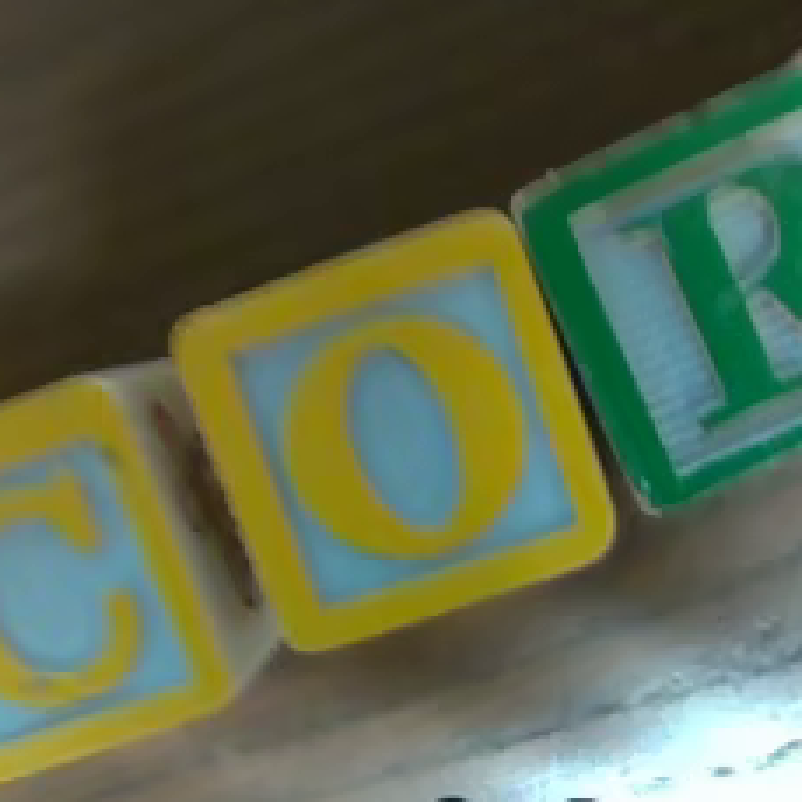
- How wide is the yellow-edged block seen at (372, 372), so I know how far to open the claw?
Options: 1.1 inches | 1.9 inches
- 1.1 inches
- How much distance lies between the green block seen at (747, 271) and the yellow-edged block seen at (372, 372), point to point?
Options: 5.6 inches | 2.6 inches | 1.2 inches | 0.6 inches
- 1.2 inches
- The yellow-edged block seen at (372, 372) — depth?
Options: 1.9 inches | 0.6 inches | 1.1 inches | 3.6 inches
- 3.6 inches
